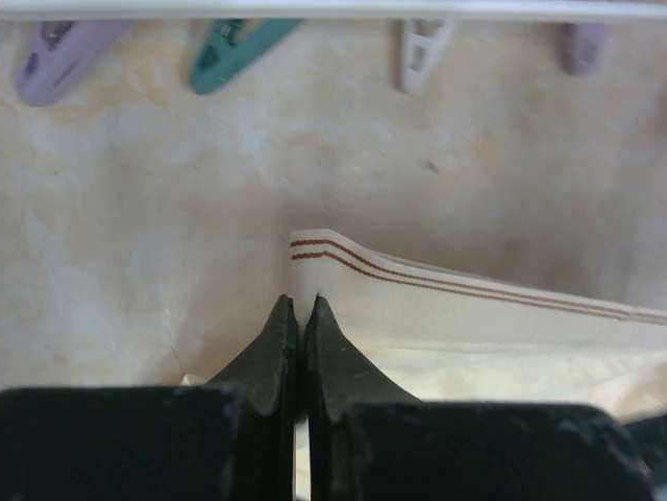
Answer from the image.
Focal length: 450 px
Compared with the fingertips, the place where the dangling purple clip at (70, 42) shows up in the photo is higher.
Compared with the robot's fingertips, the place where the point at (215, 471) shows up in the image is lower.
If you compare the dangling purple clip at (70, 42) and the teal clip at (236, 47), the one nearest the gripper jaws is the teal clip.
